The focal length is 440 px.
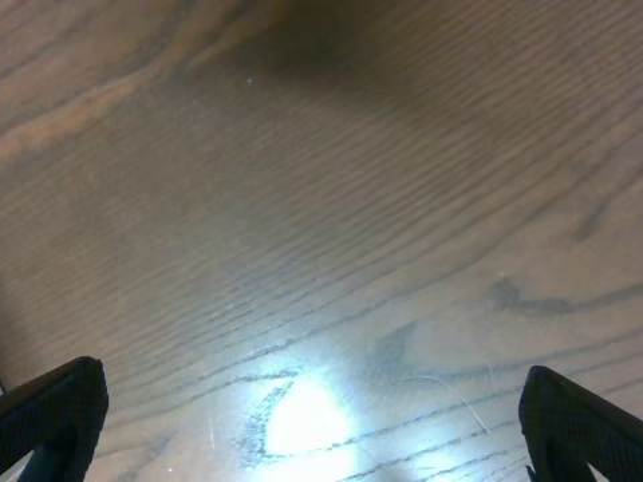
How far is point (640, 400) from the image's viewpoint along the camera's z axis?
0.249 m

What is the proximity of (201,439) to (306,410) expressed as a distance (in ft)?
0.218

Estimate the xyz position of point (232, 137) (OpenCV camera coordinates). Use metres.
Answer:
(-0.049, -0.057, 0.237)

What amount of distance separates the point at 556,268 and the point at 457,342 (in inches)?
2.64

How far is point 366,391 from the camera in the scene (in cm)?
25.3

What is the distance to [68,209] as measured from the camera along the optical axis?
0.244 metres

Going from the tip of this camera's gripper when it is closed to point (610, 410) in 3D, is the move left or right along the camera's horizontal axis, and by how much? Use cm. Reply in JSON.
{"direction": "right", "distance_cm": 5.0}

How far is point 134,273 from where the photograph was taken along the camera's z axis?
24.8cm

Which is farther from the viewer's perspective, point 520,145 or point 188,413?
point 188,413

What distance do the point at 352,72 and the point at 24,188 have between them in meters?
0.197

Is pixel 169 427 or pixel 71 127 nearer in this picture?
pixel 71 127

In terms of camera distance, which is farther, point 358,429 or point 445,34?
point 358,429

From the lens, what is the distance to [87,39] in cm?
23.2

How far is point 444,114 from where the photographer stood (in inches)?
9.15

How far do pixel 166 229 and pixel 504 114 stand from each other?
0.638ft

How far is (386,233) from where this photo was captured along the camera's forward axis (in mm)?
241

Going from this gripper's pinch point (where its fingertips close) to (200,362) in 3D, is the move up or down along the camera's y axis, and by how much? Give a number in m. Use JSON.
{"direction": "down", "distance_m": 0.037}

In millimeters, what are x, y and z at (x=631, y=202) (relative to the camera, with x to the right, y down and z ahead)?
(165, -20, 235)

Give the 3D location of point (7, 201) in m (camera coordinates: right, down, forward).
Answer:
(-0.183, -0.023, 0.245)

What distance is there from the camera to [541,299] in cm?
24.3

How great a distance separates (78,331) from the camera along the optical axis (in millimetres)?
253

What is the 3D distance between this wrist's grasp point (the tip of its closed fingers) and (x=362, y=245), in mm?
153

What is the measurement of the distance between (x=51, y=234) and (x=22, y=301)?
1.80 inches

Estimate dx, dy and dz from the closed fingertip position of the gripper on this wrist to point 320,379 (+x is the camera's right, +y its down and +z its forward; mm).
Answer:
(3, 46, 158)

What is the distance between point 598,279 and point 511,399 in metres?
0.083
